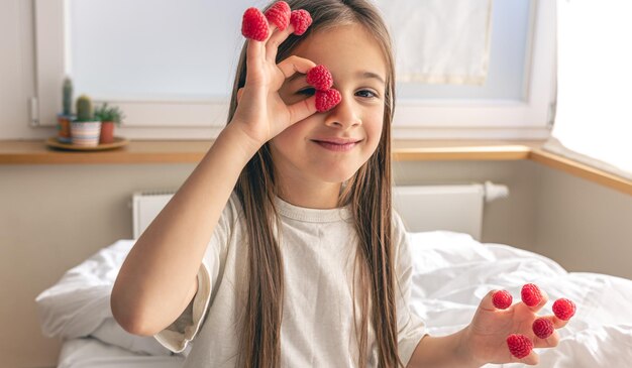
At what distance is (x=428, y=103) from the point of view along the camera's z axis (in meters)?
2.60

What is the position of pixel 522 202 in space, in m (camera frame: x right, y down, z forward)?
(0.70, 0.06, 2.66)

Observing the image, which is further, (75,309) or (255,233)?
(75,309)

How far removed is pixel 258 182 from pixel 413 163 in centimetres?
138

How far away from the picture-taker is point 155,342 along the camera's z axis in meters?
1.52

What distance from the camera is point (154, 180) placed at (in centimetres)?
235

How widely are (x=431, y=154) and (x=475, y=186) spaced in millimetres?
204

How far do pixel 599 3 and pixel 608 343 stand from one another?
115 cm

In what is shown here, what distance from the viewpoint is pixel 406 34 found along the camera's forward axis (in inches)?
98.7

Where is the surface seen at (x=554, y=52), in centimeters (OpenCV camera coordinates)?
(80, -44, 264)

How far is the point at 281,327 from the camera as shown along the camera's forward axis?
121 cm

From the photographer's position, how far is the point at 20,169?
87.9 inches

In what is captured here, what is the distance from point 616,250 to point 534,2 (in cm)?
91

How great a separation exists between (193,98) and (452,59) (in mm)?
848

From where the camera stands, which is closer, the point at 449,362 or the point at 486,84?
the point at 449,362

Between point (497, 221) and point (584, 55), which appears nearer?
point (584, 55)

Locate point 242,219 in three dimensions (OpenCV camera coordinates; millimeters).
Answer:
(-110, 53, 1190)

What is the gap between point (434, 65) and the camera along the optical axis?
2.55 metres

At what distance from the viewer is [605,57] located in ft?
6.89

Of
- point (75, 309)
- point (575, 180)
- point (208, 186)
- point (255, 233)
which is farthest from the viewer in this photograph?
point (575, 180)

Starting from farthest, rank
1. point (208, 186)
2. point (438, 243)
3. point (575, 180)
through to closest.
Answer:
point (575, 180), point (438, 243), point (208, 186)

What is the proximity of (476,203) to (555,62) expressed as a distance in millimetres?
578

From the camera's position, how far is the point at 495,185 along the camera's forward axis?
2.61 metres
